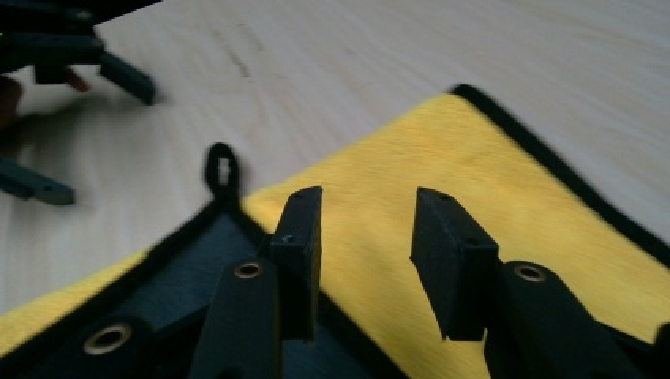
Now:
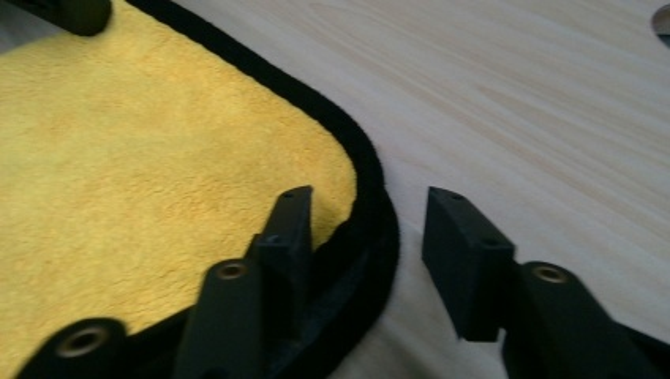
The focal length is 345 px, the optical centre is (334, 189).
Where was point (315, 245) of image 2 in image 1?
on the gripper
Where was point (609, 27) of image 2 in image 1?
out of view
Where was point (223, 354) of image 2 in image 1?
on the gripper
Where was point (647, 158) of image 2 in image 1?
out of view
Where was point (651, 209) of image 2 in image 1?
out of view
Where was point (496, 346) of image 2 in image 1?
on the gripper
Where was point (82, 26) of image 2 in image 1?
moved
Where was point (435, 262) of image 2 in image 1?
on the gripper
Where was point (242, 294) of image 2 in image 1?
on the gripper
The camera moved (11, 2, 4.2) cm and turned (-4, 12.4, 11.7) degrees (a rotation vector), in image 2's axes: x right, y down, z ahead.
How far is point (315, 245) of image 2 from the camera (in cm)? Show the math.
In image 1: it moves with the camera, so can't triangulate
Depth by eye ≈ 9.4 cm
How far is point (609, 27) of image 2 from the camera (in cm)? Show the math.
In image 1: out of view, so can't triangulate
Depth by eye ≈ 16.1 cm
